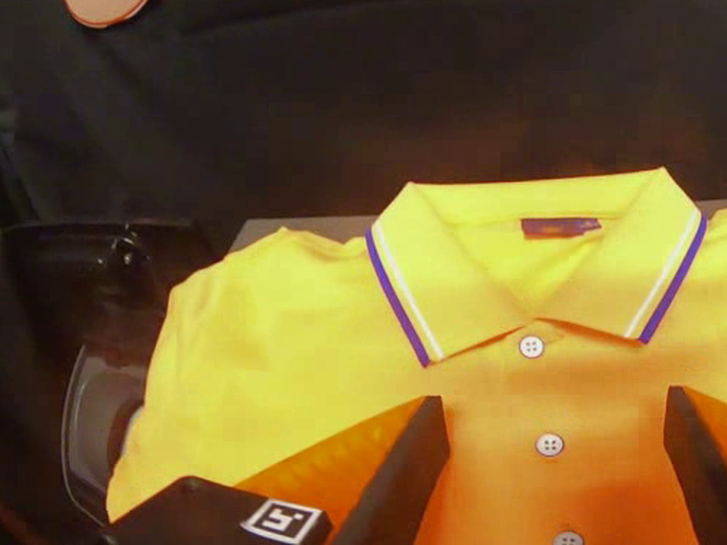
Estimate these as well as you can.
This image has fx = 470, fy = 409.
(1) In this picture, how far from the camera is the spot at pixel (688, 48)? Tell me briefly.
Solution: Approximately 16.4 in.
(2) Let me know the depth of the spot at pixel (508, 88). Tell me briefly.
Solution: It's about 20.9 in away.
(3) In this image, which is closer: the spot at pixel (249, 113) or the spot at pixel (188, 3)? Tell me briefly.
Solution: The spot at pixel (188, 3) is nearer.
(4) is the spot at pixel (321, 73) closer than 40 in to the camera
Solution: yes
(5) Tell me how far it is between the spot at pixel (302, 38) and the spot at pixel (508, 88). Tell me briefly.
Solution: The distance is about 10.9 in.
(6) Give the 3D distance separating the spot at pixel (321, 73) and the spot at pixel (249, 113). Tell me briefly.
Solution: Close to 5.3 in.
(7) I want to know how far the spot at pixel (302, 38) is from the camera. Tell me briefly.
Solution: I'd say 20.9 in.
(8) What distance is the spot at pixel (609, 52) from the camera at? Tell me briefly.
Solution: Estimated at 18.0 in.
